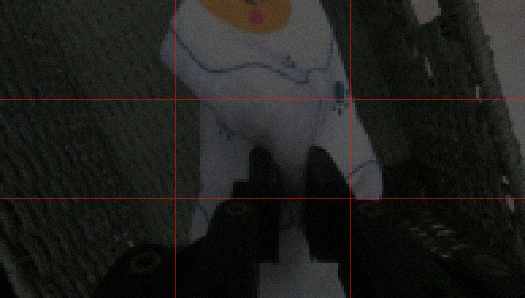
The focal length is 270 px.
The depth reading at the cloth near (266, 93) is 0.101 m.
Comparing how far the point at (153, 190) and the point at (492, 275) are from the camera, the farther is the point at (153, 190).
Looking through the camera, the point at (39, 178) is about 0.179 m away.
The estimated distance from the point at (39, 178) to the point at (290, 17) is 0.190 m.
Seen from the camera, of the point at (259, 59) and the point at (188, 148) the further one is the point at (188, 148).
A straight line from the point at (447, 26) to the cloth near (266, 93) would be 0.097 m long.
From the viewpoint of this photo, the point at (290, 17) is 0.122 m away.
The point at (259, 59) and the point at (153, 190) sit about 0.197 m from each other.
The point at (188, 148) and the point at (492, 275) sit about 0.229 m from each other.
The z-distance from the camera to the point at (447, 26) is 0.126 m.
